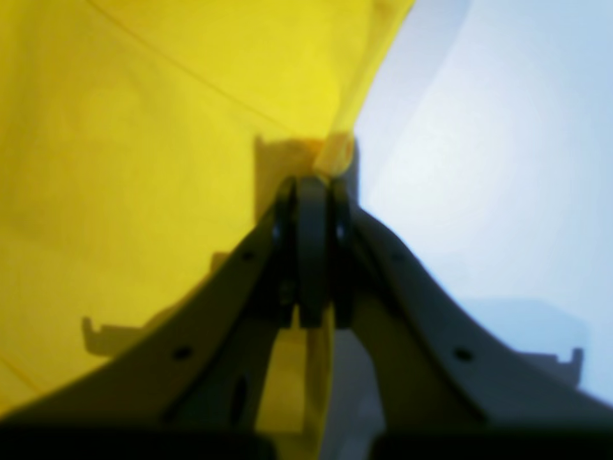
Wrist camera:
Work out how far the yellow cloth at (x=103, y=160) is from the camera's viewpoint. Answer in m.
Approximately 0.145 m
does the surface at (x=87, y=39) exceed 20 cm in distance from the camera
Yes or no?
No
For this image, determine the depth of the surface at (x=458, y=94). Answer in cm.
Approximately 13.1 cm
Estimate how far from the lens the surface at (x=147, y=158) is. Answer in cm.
Approximately 14.2 cm
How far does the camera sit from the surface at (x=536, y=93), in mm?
Approximately 125 mm
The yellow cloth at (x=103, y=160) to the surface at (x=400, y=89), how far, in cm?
Approximately 12.2 cm
